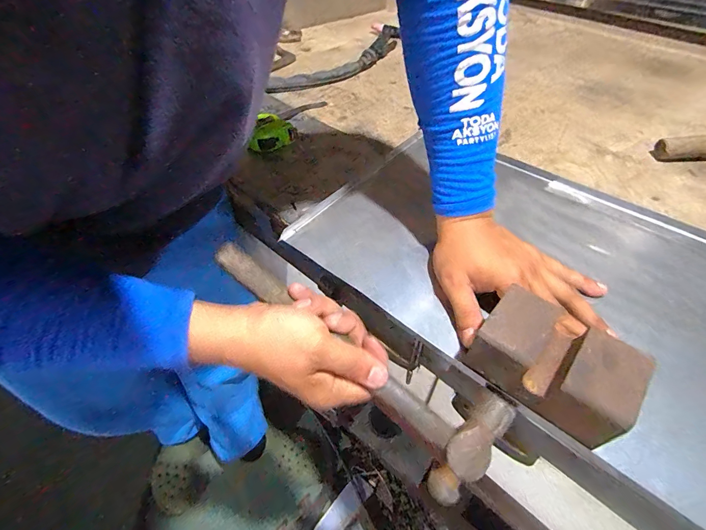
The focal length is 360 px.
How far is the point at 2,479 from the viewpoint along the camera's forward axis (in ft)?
3.854

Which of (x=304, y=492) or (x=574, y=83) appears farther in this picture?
(x=304, y=492)

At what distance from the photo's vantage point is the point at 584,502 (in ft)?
1.282

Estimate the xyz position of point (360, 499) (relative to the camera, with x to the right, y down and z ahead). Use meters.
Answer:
(0.020, 0.603, 0.923)

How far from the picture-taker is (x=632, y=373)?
9.76 inches

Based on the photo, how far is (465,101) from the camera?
0.314 m

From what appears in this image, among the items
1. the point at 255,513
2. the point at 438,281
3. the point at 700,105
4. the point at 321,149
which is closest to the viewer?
the point at 438,281

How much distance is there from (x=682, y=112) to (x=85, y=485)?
208.6 cm

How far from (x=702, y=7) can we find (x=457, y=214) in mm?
960

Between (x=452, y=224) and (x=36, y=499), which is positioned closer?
(x=452, y=224)

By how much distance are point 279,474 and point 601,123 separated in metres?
1.049

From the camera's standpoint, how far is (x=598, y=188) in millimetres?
471

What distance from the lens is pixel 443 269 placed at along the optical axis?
14.03 inches

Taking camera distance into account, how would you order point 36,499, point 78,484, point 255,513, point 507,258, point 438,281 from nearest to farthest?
point 507,258 < point 438,281 < point 255,513 < point 36,499 < point 78,484

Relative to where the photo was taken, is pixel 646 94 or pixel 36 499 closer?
pixel 646 94

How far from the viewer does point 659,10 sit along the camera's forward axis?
86.1 cm

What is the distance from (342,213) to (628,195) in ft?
1.217

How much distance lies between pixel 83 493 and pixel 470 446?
1.695 meters

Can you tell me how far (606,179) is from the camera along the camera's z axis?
1.587 feet

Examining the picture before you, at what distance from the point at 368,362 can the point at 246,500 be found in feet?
2.806

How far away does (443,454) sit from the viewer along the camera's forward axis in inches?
10.89

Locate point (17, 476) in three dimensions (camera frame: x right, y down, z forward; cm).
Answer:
(-115.0, 72.3, 122.7)

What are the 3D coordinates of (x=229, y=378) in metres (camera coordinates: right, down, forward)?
(-0.266, 0.246, 0.774)
